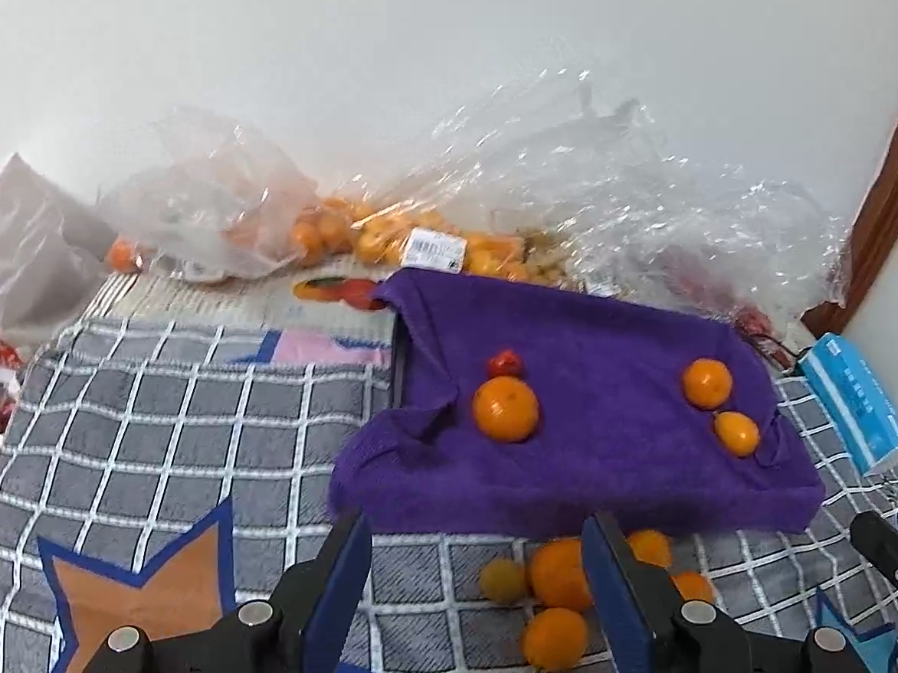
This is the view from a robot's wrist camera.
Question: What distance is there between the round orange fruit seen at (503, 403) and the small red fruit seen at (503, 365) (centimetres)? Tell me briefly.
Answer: It comes to 5.0 cm.

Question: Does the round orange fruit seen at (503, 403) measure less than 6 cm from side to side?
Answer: yes

